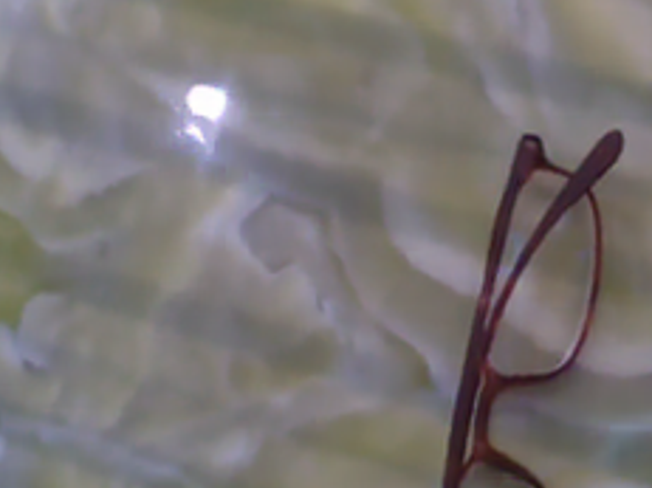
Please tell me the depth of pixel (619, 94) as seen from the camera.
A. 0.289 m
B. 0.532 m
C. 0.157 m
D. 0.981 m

A.

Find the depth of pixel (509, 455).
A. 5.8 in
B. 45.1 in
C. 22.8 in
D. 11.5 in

D.

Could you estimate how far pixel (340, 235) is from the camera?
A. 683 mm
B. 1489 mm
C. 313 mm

C.

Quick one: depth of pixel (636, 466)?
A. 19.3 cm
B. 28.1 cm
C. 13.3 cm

B.

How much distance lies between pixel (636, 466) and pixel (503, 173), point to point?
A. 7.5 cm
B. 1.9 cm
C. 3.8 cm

A.

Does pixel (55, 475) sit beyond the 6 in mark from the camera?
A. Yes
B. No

A.

